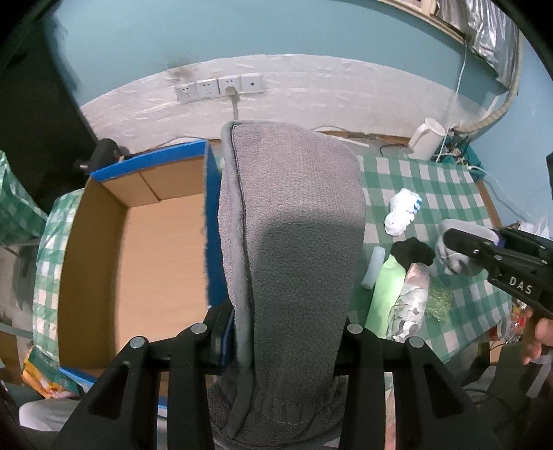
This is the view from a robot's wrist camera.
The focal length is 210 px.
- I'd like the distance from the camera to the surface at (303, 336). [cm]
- 7.0 cm.
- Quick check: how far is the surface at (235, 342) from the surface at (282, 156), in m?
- 0.098 m.
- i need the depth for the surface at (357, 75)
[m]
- 0.620 m.
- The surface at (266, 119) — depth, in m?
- 0.824 m.
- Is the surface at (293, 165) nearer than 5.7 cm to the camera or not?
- No.
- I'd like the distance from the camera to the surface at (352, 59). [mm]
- 554 mm.
